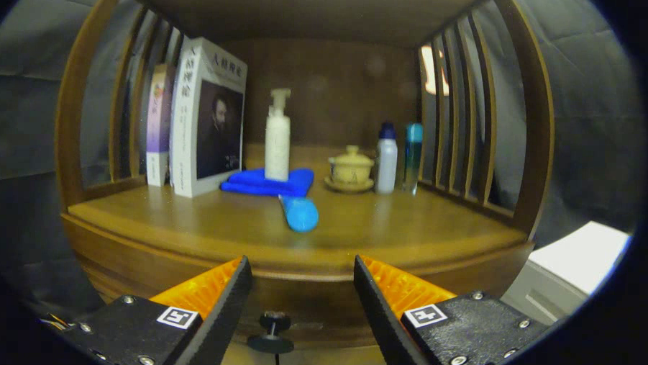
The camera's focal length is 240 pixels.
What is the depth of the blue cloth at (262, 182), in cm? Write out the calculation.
Real size ~ 14.2 cm
Edge pixels: (221, 182), (311, 182)
Apparent size = 311 - 221 = 90 px
Depth = focal length * real size / apparent size = 240 * 14.2 / 90 = 37.9 cm
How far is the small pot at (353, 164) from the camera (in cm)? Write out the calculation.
Real size ~ 6.8 cm
Edge pixels: (331, 165), (373, 164)
Apparent size = sqrt((373 - 331)**2 + (165 - 164)**2) = 42 px
Depth = focal length * real size / apparent size = 240 * 6.8 / 42 = 38.9 cm
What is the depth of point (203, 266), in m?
0.144
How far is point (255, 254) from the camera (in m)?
0.160
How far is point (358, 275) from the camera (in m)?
0.127
